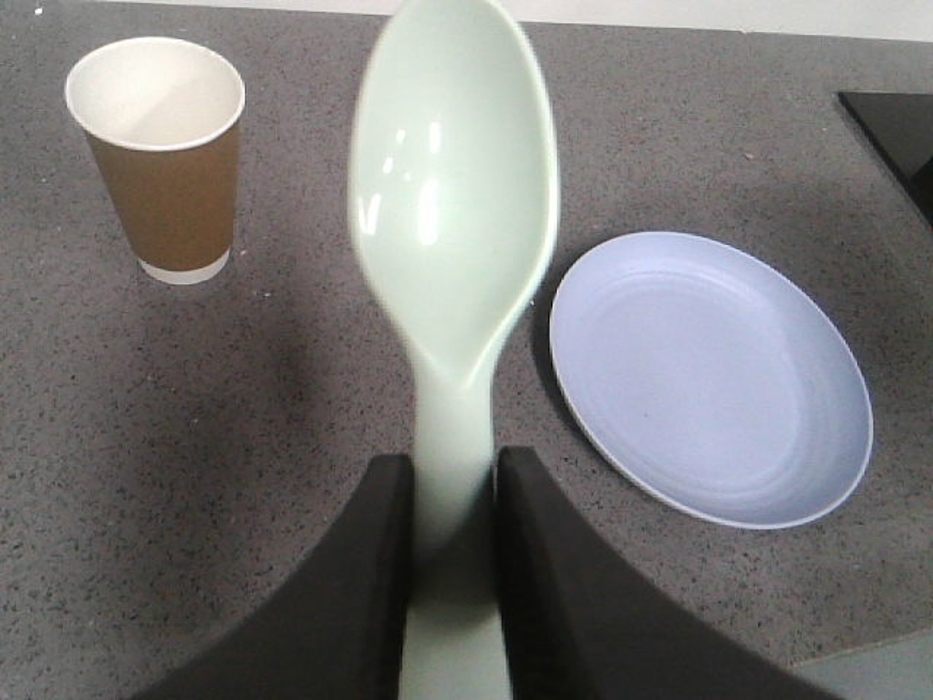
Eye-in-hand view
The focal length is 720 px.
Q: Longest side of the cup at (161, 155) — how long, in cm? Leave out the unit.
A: 13.4
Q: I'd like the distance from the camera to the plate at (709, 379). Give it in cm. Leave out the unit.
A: 49.6
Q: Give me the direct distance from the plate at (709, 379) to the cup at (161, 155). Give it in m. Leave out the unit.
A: 0.370
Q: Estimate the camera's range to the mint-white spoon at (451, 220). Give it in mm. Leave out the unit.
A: 133
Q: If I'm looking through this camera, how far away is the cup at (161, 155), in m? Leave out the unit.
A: 0.360
